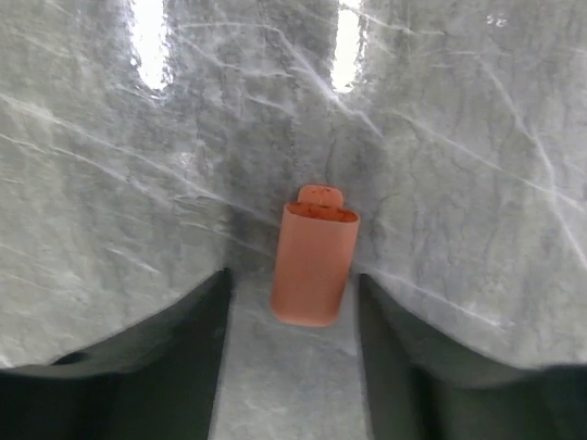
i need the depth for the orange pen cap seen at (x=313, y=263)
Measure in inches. 5.2
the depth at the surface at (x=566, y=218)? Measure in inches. 5.8
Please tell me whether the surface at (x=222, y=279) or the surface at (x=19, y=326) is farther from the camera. surface at (x=19, y=326)
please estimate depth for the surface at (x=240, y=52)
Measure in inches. 4.9
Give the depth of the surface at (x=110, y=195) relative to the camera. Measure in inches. 5.5
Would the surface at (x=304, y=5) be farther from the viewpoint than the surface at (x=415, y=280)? no
